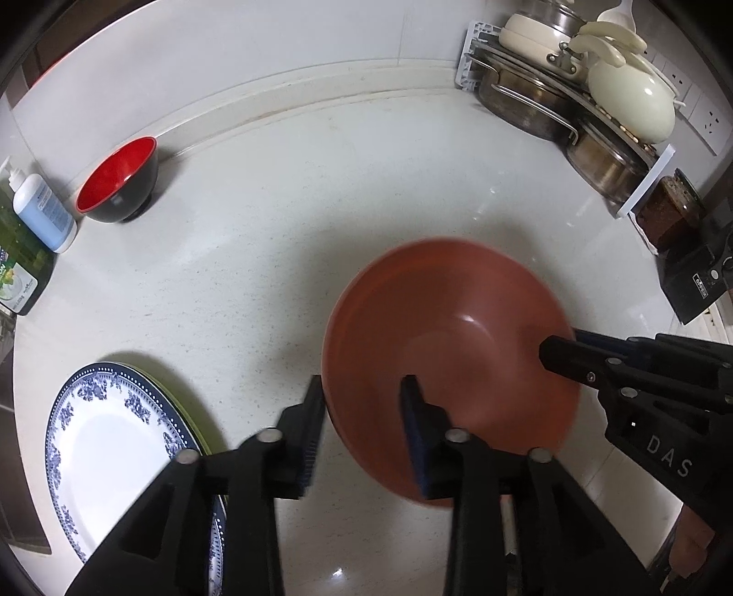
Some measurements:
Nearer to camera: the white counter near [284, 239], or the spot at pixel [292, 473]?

When the white counter near [284, 239] and the spot at pixel [292, 473] are compared by distance to the camera, the closer is the spot at pixel [292, 473].

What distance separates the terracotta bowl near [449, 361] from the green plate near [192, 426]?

The estimated distance from the green plate near [192, 426] to the terracotta bowl near [449, 361] is 15.8cm.

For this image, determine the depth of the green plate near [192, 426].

Looking through the camera, the green plate near [192, 426] is about 13.7cm away.

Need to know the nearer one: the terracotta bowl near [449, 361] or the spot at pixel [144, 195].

From the camera's viewpoint, the closer of the terracotta bowl near [449, 361] and the spot at pixel [144, 195] is the terracotta bowl near [449, 361].

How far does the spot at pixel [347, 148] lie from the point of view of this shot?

Looking through the camera, the spot at pixel [347, 148] is about 27.7cm away.

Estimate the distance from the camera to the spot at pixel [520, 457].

The spot at pixel [520, 457] appears at a camera distance of 6.8cm.

